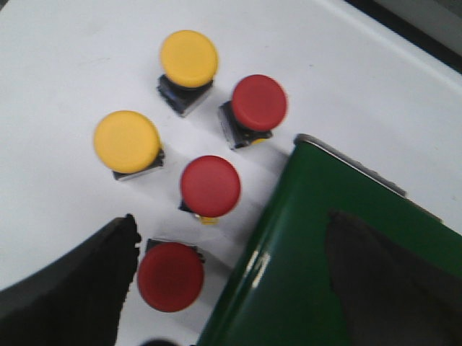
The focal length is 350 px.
In the real world, how wide is the yellow button located at (188,53)?
A: 67 millimetres B: 36 millimetres
B: 36 millimetres
